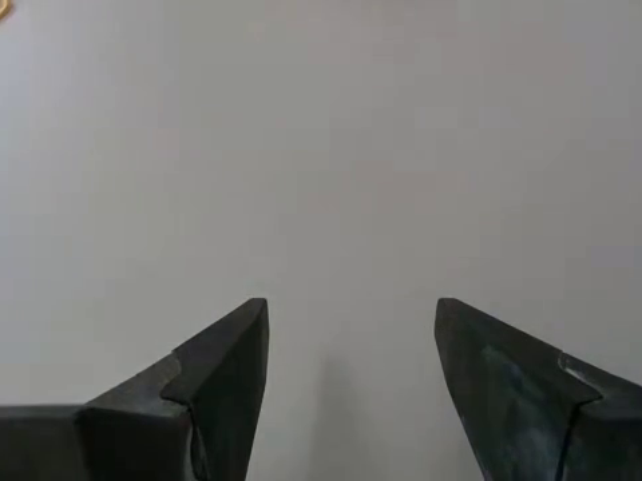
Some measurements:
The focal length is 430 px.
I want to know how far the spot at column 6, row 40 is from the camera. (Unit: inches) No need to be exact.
10
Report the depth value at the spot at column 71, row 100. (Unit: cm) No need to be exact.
23
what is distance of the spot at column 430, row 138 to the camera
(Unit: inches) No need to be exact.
8
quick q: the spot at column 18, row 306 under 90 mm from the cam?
no
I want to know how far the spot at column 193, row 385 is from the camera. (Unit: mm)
63
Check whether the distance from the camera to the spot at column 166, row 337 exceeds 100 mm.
yes
